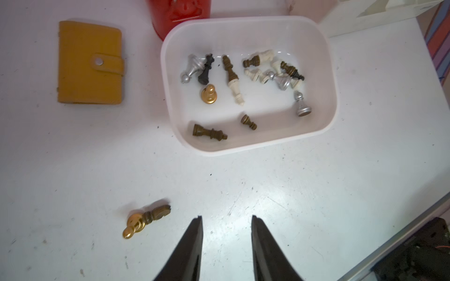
Laterally, the yellow wallet lies away from the gripper tips by 185 millimeters to the left.
Along its own axes, the gripper should go toward the red cup by 69 millimeters to the left and 130 millimeters up.
The gripper's remaining advance to be level with the yellow wallet is 176 millimeters.
